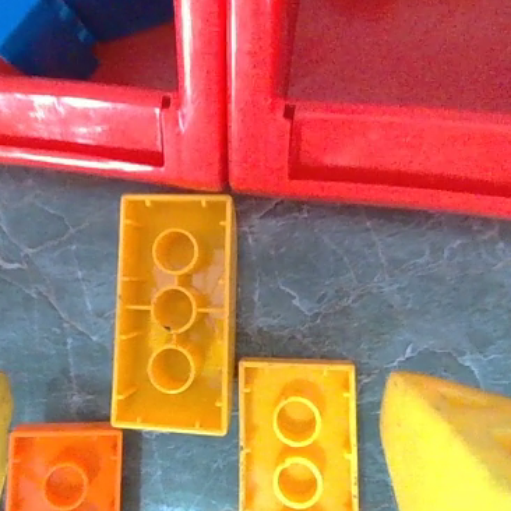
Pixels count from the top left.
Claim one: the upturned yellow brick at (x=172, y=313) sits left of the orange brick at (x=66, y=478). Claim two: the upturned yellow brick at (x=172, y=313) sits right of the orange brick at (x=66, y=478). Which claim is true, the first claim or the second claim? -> The second claim.
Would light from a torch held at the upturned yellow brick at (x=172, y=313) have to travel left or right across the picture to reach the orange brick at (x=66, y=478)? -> Left.
